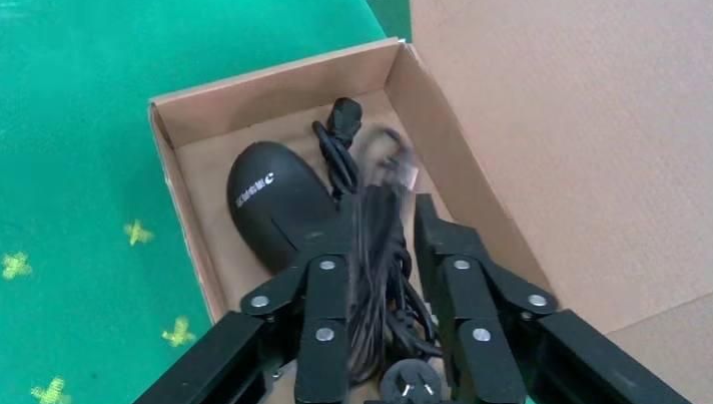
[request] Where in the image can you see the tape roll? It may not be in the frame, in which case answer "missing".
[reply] missing
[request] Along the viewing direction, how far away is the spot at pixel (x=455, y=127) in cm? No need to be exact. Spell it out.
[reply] Thirty centimetres
